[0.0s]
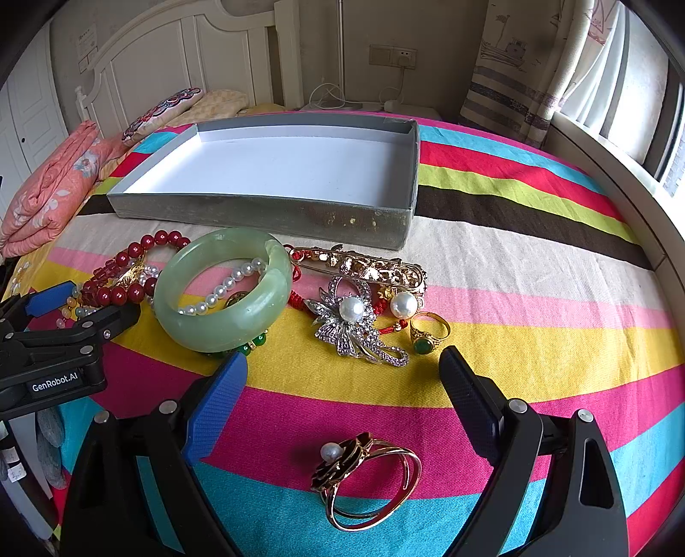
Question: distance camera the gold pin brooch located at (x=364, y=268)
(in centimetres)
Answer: 13.4 cm.

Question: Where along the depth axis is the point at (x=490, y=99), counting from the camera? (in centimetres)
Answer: 50.8 cm.

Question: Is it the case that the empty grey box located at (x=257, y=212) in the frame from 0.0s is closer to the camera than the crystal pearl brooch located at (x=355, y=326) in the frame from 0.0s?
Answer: No.

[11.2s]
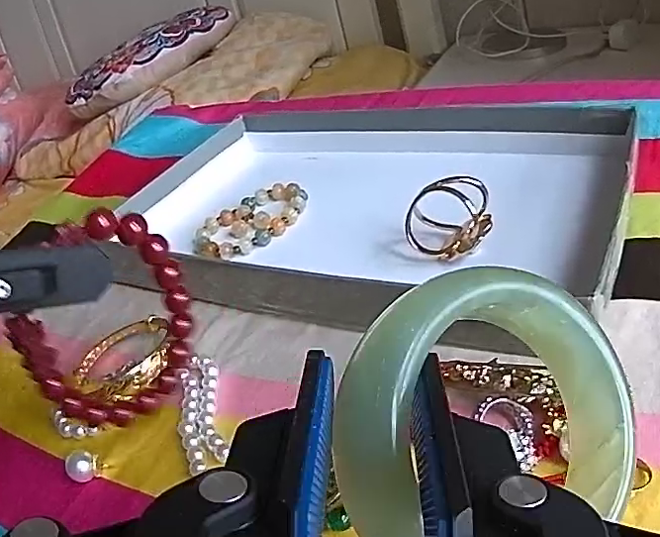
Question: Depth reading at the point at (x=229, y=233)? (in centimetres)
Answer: 36.3 cm.

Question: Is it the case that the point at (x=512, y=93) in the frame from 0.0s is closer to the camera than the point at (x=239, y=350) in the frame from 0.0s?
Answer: No.

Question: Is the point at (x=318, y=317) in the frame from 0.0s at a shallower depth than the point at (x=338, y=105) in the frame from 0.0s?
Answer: Yes.

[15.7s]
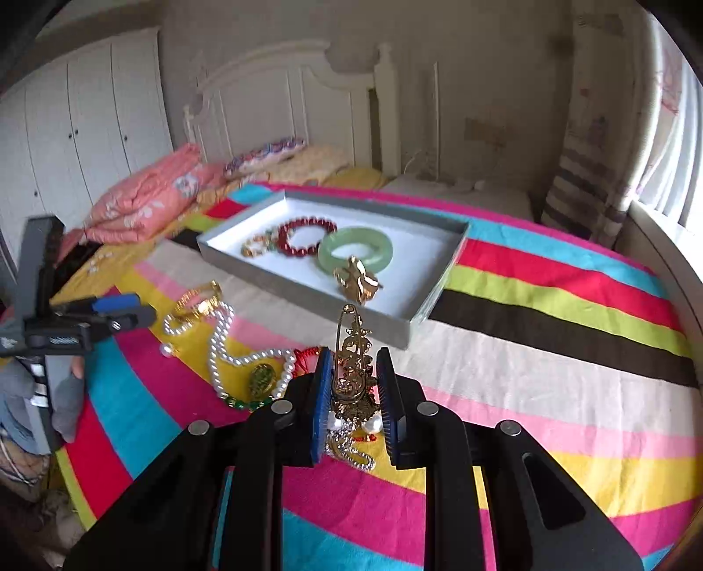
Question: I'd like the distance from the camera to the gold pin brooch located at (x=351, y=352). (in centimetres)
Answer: 12.3 cm.

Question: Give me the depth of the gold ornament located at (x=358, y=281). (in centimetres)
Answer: 22.5 cm.

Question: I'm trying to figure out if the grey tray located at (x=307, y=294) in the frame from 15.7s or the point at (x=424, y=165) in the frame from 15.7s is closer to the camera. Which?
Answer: The grey tray located at (x=307, y=294) in the frame from 15.7s.

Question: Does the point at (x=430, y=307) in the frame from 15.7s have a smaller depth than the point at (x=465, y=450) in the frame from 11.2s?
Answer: No.

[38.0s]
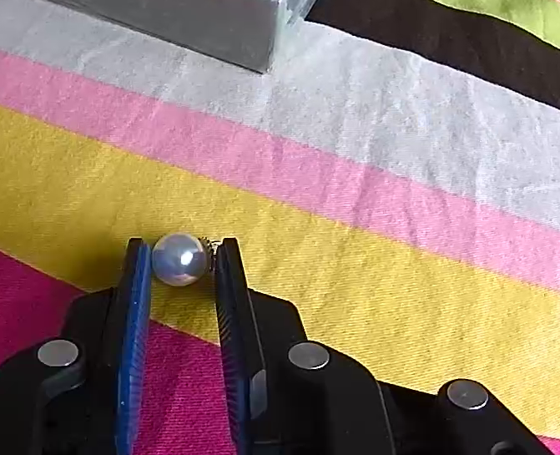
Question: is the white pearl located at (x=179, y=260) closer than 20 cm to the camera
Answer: Yes.

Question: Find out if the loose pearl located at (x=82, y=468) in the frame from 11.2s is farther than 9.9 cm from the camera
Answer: Yes.

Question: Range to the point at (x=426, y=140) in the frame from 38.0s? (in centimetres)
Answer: 16.8 cm.

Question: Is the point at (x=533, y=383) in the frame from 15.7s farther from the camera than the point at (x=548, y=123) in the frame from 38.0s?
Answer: No.

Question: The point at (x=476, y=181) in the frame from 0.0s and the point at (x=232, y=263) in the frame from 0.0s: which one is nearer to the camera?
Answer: The point at (x=232, y=263) in the frame from 0.0s.

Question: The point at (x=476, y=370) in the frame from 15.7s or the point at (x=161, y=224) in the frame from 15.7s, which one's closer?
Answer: The point at (x=476, y=370) in the frame from 15.7s.

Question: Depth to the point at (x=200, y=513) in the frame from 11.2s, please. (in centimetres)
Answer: 7.4 cm.

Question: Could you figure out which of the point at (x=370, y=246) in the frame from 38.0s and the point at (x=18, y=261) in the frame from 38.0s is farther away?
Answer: The point at (x=370, y=246) in the frame from 38.0s.

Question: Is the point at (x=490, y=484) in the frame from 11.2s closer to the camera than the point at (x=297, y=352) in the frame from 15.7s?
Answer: Yes.

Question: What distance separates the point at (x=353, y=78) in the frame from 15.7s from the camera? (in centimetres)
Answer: 84.6 cm.

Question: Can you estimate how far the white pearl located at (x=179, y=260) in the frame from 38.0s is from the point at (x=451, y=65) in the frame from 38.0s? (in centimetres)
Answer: 13.5 cm.

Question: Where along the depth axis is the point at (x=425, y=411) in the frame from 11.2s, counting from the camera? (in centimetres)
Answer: 10.0 cm.

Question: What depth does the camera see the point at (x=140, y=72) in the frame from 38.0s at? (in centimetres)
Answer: 16.4 cm.

